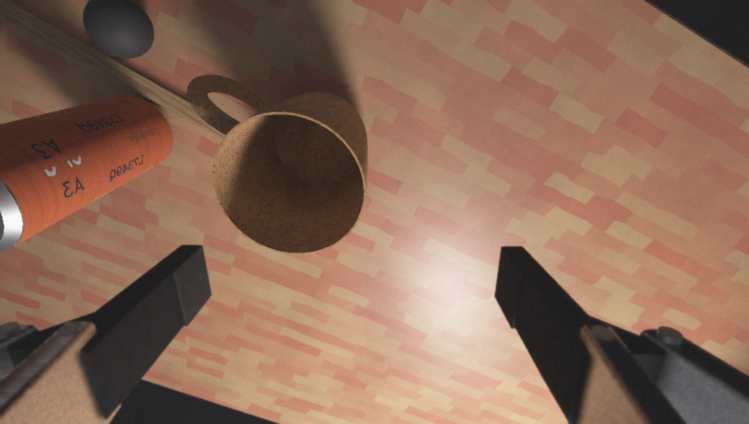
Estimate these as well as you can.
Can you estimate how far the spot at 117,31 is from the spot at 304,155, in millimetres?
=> 133 millimeters
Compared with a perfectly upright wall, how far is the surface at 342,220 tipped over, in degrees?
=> 2°
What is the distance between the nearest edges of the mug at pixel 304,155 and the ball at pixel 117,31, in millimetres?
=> 53 millimeters
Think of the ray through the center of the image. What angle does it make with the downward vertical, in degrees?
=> 27°
